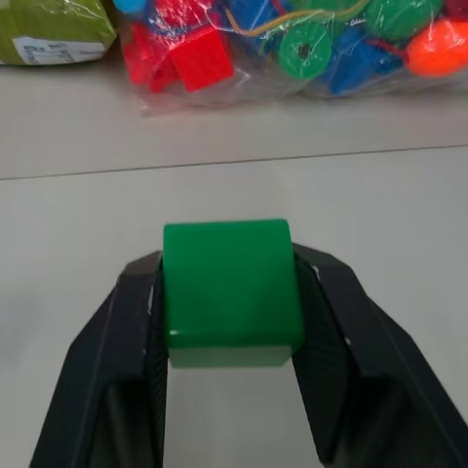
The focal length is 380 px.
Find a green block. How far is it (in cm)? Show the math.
Location: (232, 307)
Endpoints: (165, 297), (298, 291)
Apparent span = √((298 − 165)² + (297 − 291)²) = 133 px
True span ≈ 2.7 cm
Distance = focal length × true span ÷ apparent span = 380 × 2.7 ÷ 133 = 7.7 cm
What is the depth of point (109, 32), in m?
0.23
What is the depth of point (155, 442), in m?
0.07
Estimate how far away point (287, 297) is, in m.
0.08
